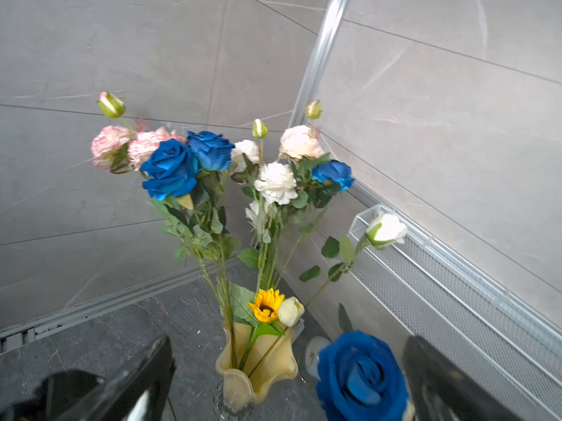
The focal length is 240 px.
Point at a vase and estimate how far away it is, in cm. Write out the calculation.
Position in the image: (243, 390)
Edges: (219, 373), (297, 375)
Apparent span = √((297 − 219)² + (375 − 373)²) = 78 px
True span ≈ 12.7 cm
Depth = focal length × true span / apparent span = 240 × 12.7 / 78 = 39.1 cm
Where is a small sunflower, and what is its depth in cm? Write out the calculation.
Position in the image: (269, 300)
Edges: (256, 317), (279, 291)
Apparent span = √((279 − 256)² + (317 − 291)²) = 35 px
True span ≈ 6.1 cm
Depth = focal length × true span / apparent span = 240 × 6.1 / 35 = 41.8 cm
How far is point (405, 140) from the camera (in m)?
0.53
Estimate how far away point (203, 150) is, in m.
0.31
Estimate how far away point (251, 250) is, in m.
0.41
